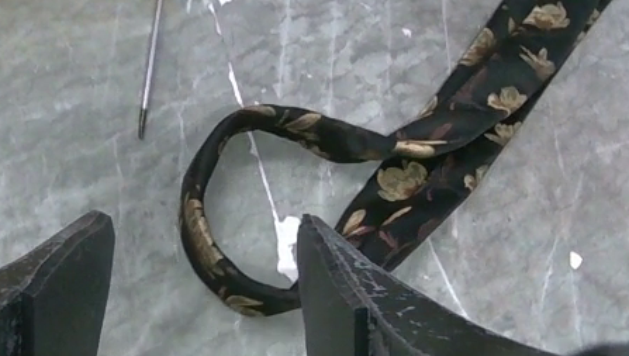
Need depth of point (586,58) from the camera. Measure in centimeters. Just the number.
42.5
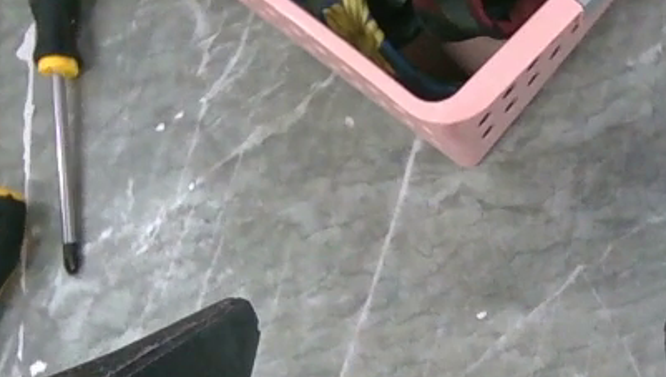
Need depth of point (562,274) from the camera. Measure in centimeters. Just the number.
28.6
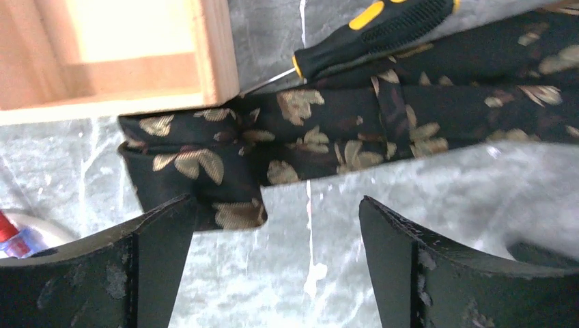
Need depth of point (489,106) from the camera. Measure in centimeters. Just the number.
15.6
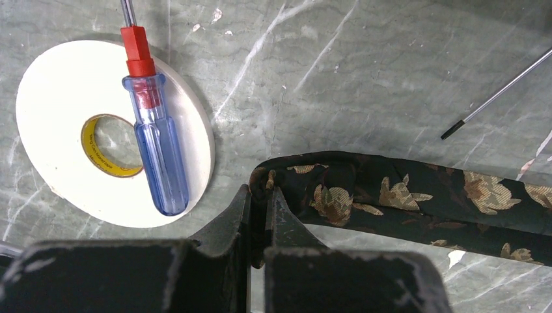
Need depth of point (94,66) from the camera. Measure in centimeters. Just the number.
15.0
